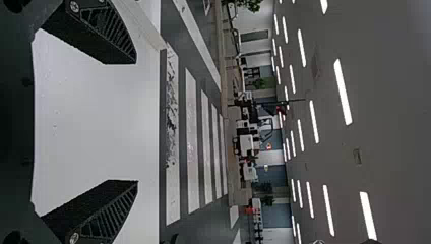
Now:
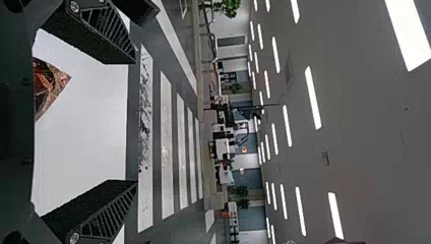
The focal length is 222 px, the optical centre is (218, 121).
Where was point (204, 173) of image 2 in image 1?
[229, 169]
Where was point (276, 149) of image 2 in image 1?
[302, 146]
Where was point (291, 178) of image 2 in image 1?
[318, 176]
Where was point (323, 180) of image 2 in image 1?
[354, 179]
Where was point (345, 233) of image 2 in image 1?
[378, 234]
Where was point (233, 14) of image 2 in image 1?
[256, 8]
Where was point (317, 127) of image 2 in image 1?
[347, 123]
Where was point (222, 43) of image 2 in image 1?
[245, 38]
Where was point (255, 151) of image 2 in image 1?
[280, 148]
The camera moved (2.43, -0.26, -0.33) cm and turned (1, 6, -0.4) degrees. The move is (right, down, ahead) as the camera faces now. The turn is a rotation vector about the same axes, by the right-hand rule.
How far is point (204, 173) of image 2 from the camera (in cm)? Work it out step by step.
Same point in image 1: (229, 169)
Lens distortion: small
With the camera's turn undone = (229, 169) rotated by (-1, -6, 0.4) degrees = (205, 173)
Shift in x = 205 - 204 = 1 px, too small to triangulate
Estimated depth: about 682.0 cm
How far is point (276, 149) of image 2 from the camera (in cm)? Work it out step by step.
Same point in image 1: (302, 146)
Lens distortion: small
With the camera's turn undone = (302, 146) rotated by (-1, -6, 0.4) degrees = (276, 150)
Shift in y = 150 - 149 = 1 px, too small to triangulate
Estimated depth: about 867.1 cm
